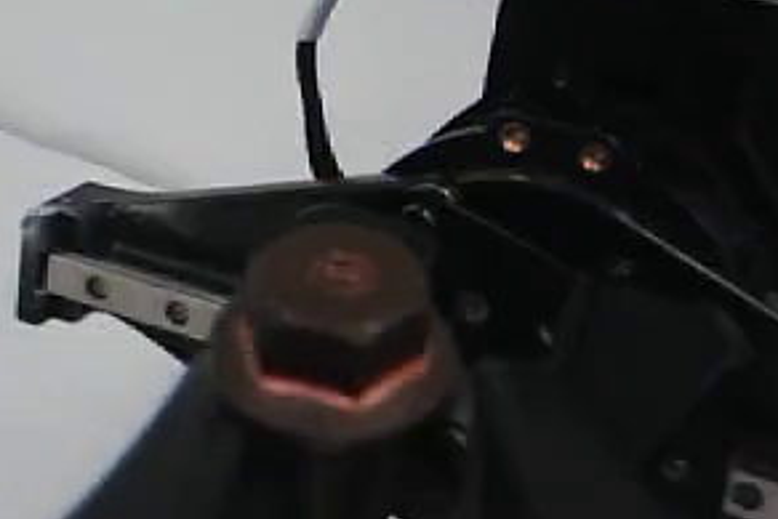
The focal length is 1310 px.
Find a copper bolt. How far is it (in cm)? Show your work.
Position in the image: (334, 334)
Edge pixels: (215, 378), (433, 298)
Span in pixels = √((433 - 215)² + (378 - 298)²) = 232 px
Actual span ≈ 1.8 cm
Distance = focal length · actual span / span in pixels = 1310 · 1.8 / 232 = 10.2 cm
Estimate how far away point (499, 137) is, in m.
0.20
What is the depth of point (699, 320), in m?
0.17
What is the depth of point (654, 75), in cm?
21.6
